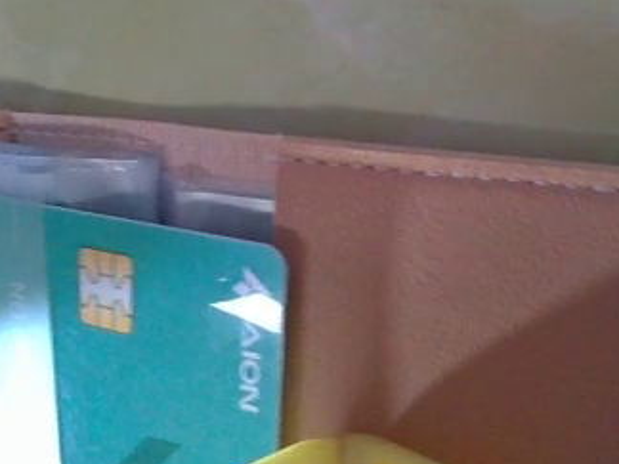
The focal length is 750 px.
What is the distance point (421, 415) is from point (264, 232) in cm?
3.1

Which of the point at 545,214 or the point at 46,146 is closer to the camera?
the point at 545,214

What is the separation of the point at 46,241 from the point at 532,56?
2.83 inches

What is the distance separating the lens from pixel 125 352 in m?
0.108

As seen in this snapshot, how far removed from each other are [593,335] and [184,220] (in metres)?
0.055

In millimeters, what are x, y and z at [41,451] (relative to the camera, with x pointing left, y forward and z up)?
(42, 120, -34)

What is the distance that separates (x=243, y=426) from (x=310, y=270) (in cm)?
2.4

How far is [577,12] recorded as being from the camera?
0.080 m

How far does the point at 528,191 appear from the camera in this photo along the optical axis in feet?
0.276

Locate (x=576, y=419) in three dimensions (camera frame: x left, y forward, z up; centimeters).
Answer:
(-3.2, 8.8, -2.2)

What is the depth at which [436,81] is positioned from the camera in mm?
88

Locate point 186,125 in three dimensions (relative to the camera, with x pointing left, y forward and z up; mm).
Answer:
(17, 103, 15)

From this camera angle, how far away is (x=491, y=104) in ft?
0.283

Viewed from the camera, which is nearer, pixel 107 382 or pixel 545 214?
pixel 545 214

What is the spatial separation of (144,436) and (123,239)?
3.0 cm

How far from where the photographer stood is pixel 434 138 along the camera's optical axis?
0.090 m

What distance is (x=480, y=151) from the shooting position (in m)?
0.088

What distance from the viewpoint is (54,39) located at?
0.109 m

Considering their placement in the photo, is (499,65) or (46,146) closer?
(499,65)

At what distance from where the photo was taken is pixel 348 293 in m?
0.096
